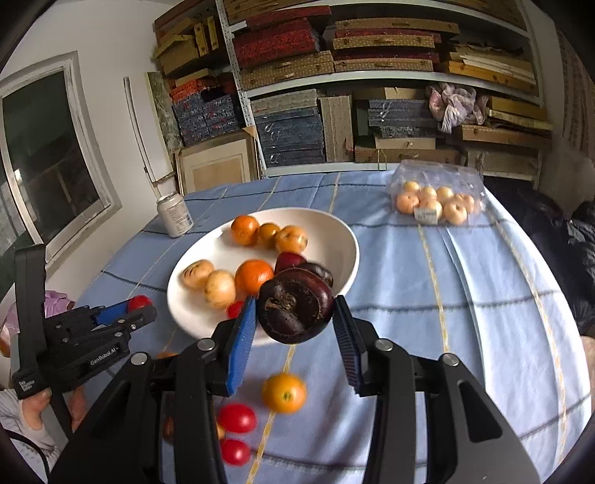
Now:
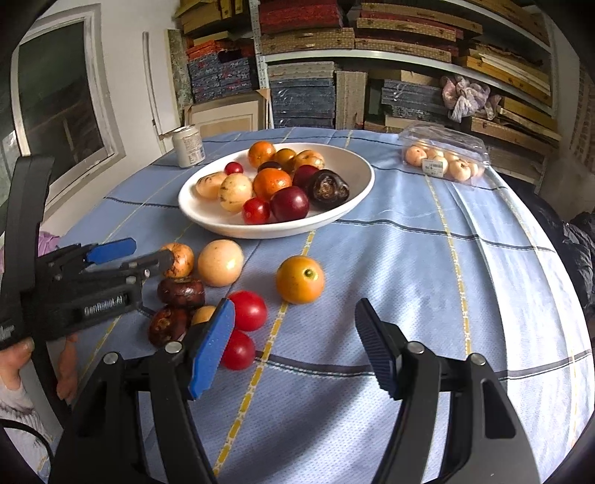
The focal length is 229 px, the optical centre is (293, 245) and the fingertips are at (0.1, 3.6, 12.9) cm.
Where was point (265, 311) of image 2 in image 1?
[255, 419]
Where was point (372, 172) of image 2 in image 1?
[356, 247]
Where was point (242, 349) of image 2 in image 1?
[239, 452]
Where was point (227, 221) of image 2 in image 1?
[213, 320]
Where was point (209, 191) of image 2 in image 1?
[195, 284]
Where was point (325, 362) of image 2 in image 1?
[310, 457]
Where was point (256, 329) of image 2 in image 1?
[249, 432]
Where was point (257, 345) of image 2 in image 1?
[252, 445]
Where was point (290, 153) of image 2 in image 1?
[273, 228]
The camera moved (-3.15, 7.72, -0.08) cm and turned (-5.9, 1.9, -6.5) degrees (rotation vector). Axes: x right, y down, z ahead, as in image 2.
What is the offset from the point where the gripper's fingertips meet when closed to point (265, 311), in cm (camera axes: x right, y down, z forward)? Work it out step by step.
Match in image 1: (255, 419)
Lens distortion: too large to triangulate
Depth by eye ≈ 16.0 cm
Right of the camera ≈ -2.0 cm
Down from the camera ≈ 4.8 cm
From the fingertips = (right, down, depth) - fingertips = (-2.0, 4.8, 16.0) - (0.1, 3.6, 12.9) = (-2.1, 1.2, 3.1) cm
Would closing now pinch that exact spot? no
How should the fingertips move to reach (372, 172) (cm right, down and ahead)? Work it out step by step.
Match in image 1: (356, 247)
Lens distortion: too large to triangulate
Depth by eye ≈ 26.2 cm
Right of the camera ≈ 9.7 cm
Down from the camera ≈ -9.0 cm
From the fingertips = (right, down, depth) - fingertips = (9.7, -9.0, 26.2) - (0.1, 3.6, 12.9) = (9.6, -12.6, 13.3) cm
Would closing now pinch that exact spot? no
